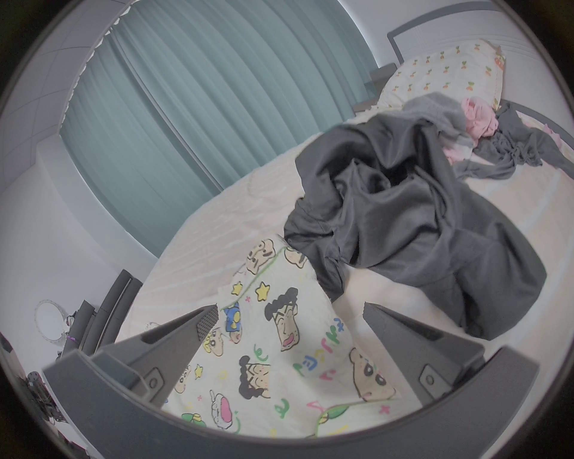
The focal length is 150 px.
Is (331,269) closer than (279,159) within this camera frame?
Yes

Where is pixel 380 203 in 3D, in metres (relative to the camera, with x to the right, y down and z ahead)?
(0.067, -0.019, 0.099)

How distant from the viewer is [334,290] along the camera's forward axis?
149 mm

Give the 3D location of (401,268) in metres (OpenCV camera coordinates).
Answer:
(0.102, 0.034, 0.116)

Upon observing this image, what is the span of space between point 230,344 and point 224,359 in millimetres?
19

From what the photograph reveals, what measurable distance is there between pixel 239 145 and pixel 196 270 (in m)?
1.072

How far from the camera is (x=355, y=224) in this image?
0.405 ft

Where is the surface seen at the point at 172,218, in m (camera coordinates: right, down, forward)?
(-1.299, -0.134, 1.507)

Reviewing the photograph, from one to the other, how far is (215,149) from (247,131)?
0.307 meters

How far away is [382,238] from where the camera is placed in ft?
0.385

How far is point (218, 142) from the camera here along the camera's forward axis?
1.081 metres

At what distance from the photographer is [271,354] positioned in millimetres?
120

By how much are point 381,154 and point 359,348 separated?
0.162 m

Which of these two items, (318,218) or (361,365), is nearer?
(361,365)

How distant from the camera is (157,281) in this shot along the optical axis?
547mm

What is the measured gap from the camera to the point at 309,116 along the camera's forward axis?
1004 mm

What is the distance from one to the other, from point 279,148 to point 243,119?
0.357 m

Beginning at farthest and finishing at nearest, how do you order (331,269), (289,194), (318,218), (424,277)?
(289,194), (318,218), (331,269), (424,277)

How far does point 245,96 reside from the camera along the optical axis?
895 millimetres

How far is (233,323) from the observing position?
0.165m

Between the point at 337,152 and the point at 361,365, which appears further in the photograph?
the point at 337,152

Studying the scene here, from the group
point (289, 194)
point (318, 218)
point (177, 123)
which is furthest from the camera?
point (177, 123)

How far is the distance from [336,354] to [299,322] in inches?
1.58
